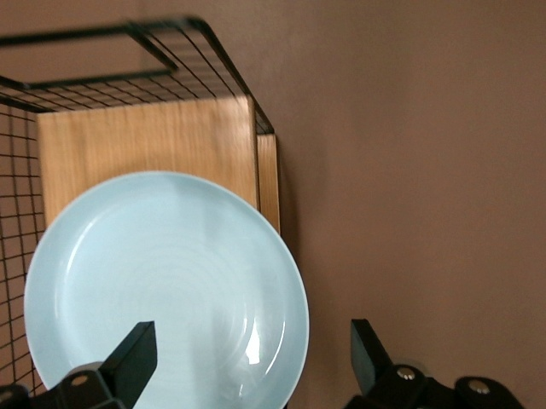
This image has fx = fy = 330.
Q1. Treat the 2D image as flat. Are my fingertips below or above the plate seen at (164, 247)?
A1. Below.

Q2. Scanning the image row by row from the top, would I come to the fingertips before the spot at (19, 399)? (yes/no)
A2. Yes.

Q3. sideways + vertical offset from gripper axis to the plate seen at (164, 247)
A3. Left 0.061 meters, then up 0.026 meters.

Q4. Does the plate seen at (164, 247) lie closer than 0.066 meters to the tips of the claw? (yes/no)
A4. No.

